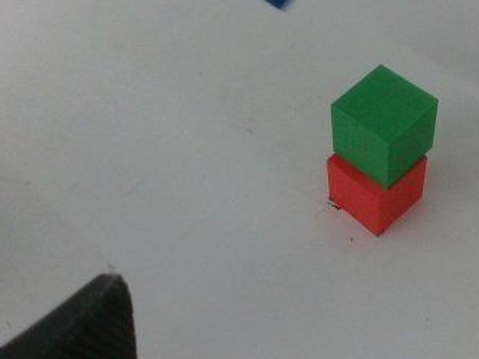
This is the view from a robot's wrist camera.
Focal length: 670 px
left or right of the gripper, the red cube at pixel (x=374, y=203)? Reply in plain English.
Answer: To reach the red cube at pixel (x=374, y=203), the hand has to go right.
Estimate how much forward motion is left before the fingertips draw level with the green cube at pixel (x=383, y=111). In cm, please. Reply in plain English.
Answer: Only counting the approach direction, the green cube at pixel (x=383, y=111) is forward of the fingertip plane by 29.7cm.
The gripper needs to line up with the green cube at pixel (x=383, y=111); what side-to-side move does that take in cm? Reply in plain English.
Answer: The TCP must translate sideways to align with the green cube at pixel (x=383, y=111), by 4.6cm right.
What's the forward offset of the red cube at pixel (x=374, y=203) from the fingertips along the tool axis in cm? Reply in plain English.
Answer: For the fingertips to be even with the red cube at pixel (x=374, y=203), the arm must advance 31.3cm.
